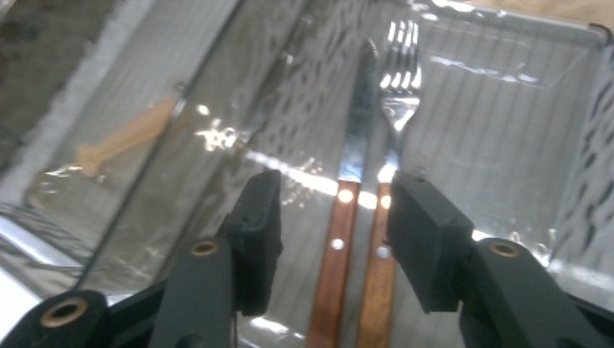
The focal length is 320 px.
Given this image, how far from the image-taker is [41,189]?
23.0cm

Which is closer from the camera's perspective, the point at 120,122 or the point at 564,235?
the point at 564,235

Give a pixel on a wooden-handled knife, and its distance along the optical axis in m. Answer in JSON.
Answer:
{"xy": [345, 218], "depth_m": 0.175}

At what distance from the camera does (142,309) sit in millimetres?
64

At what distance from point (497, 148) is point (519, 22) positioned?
9.1 centimetres

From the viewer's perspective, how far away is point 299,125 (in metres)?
0.197

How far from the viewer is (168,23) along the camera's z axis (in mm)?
262

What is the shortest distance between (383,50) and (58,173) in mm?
251

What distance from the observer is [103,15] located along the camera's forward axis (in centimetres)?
24.8

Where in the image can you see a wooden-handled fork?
(383, 210)

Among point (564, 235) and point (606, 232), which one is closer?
point (606, 232)

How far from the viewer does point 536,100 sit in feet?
0.615

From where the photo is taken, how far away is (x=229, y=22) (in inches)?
5.95

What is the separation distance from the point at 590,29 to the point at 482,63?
6.3 centimetres

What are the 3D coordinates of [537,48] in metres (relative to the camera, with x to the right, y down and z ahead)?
(0.147, -0.080, 0.197)

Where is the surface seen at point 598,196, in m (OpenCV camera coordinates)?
(0.132, 0.010, 0.140)

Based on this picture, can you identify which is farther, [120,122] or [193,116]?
[120,122]

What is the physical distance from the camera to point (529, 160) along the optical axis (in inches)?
7.00

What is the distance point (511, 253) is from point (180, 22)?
283 millimetres
